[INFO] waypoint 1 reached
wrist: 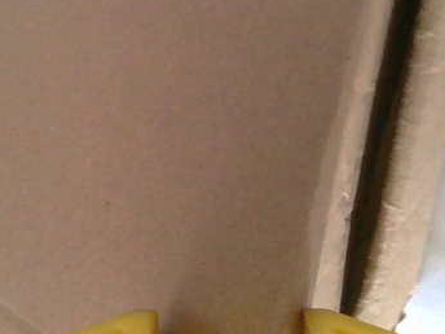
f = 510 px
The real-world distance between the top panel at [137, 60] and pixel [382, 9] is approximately 0.049 m.
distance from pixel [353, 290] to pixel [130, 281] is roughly 0.046 m
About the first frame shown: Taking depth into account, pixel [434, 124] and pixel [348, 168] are 0.042 m apart.
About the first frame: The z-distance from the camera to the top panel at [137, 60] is 0.104 m.
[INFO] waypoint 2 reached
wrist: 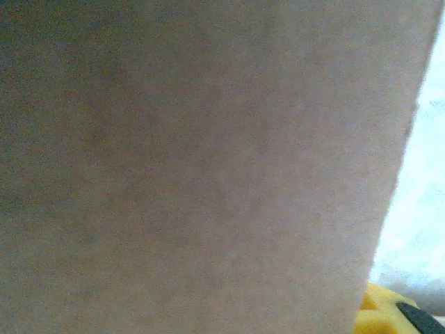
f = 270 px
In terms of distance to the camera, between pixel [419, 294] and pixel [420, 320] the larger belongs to pixel [419, 294].
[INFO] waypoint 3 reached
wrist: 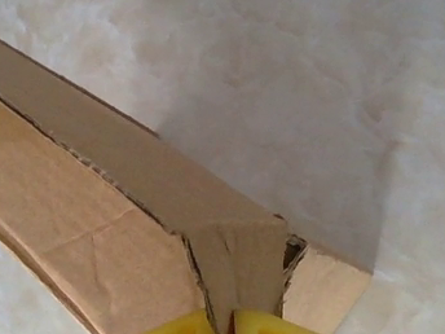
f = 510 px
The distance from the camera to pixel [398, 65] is 0.266 m.
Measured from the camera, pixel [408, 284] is 0.247 m away.
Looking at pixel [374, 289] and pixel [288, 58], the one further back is pixel [288, 58].
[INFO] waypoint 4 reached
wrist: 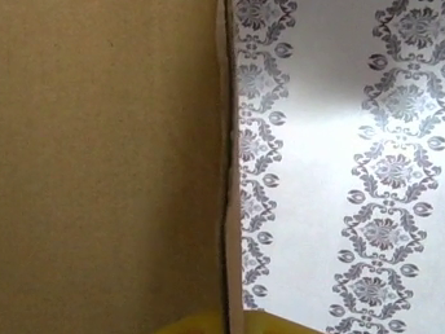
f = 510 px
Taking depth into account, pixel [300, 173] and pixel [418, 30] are 0.155 m apart.
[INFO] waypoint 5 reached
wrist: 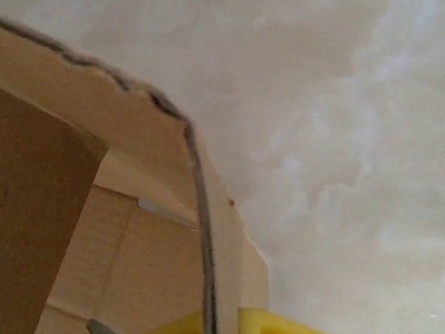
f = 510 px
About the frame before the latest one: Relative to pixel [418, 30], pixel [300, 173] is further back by 0.073 m.
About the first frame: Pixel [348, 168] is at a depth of 0.088 m.
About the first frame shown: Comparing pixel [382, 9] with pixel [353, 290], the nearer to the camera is pixel [382, 9].
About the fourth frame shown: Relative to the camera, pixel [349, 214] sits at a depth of 0.452 m.
